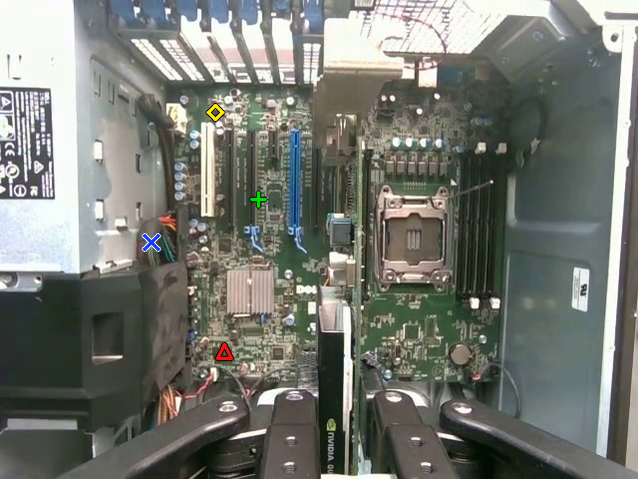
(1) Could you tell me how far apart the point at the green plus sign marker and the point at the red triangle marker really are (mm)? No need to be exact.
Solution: ~153 mm
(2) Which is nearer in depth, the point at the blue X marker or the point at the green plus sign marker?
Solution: the point at the blue X marker
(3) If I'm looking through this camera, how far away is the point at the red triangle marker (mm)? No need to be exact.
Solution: ~386 mm
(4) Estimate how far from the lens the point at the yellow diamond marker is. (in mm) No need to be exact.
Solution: ~369 mm
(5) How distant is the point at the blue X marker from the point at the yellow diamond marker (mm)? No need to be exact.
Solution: ~142 mm
